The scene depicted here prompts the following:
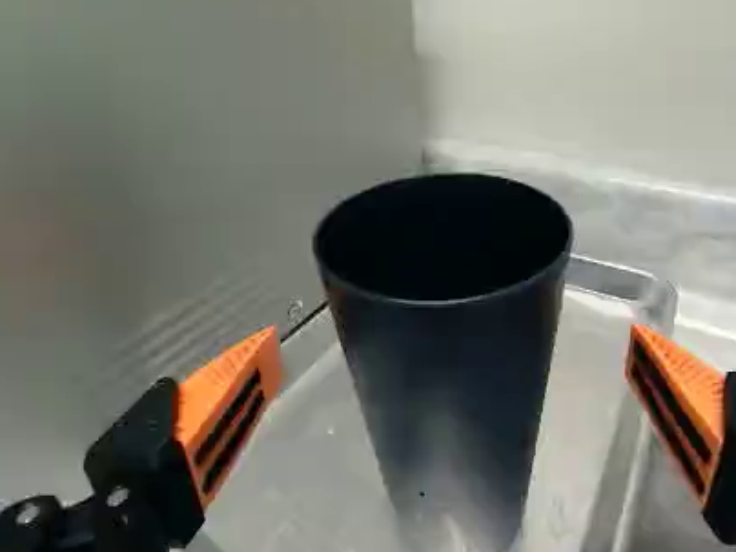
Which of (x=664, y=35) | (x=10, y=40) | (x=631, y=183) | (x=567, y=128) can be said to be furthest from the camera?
(x=567, y=128)

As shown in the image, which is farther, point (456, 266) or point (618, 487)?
point (618, 487)

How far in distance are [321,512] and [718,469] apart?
0.20 metres

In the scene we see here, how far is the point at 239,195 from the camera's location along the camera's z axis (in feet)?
0.86

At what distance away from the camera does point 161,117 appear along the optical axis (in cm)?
21.6

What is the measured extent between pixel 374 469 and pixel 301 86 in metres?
0.23

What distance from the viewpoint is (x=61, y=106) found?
0.19m

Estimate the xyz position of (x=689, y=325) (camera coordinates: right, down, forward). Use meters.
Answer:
(0.257, 0.041, 0.312)

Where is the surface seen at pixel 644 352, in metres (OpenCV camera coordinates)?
(0.099, 0.028, 0.145)

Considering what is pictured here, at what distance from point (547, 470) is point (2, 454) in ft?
0.84

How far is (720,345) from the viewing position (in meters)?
0.29

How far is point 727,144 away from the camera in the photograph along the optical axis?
0.29 metres

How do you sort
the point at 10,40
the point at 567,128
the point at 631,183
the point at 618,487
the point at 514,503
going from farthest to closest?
the point at 567,128
the point at 631,183
the point at 618,487
the point at 514,503
the point at 10,40

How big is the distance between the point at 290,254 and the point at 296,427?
0.368 feet

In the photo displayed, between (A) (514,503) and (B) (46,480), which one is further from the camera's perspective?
(B) (46,480)

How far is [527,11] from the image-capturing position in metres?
0.33

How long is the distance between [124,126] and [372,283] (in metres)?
0.13

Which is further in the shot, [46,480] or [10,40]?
[46,480]

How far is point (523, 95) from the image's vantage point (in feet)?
1.21

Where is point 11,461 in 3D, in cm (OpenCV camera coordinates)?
(-14.6, 7.7, 21.6)

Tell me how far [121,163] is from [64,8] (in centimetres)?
6.1

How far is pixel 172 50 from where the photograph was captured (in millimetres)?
210

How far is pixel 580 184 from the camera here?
354 millimetres
